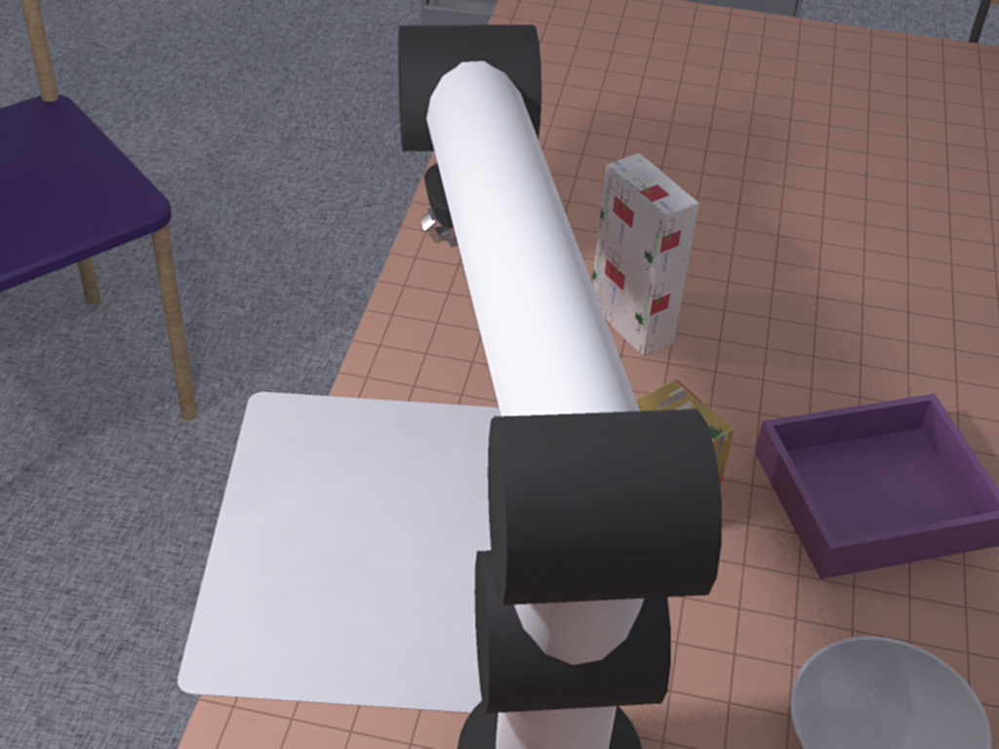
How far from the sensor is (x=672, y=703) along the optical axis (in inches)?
43.10

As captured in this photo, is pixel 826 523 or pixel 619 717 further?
pixel 826 523

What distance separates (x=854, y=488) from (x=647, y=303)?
0.856ft

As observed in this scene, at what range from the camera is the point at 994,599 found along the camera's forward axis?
118.4 centimetres

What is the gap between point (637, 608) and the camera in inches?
32.78

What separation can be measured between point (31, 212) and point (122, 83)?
3.885 ft

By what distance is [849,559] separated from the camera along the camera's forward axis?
117.9 centimetres

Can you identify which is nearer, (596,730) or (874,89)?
(596,730)

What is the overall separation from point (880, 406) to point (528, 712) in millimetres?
533

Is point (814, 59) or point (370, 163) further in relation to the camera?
point (370, 163)

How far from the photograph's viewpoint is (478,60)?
1.132 meters

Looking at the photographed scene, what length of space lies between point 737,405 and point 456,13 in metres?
1.899

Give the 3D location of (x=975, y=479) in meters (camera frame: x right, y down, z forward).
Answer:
(0.427, 0.094, 1.240)

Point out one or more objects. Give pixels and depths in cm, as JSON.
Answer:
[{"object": "tray", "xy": [879, 485], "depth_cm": 126.8}]

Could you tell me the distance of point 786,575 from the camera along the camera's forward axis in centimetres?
119.2

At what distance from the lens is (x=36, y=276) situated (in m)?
2.058

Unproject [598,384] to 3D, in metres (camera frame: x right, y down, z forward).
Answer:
(0.057, 0.006, 0.798)

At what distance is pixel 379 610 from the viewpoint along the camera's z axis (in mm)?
1146
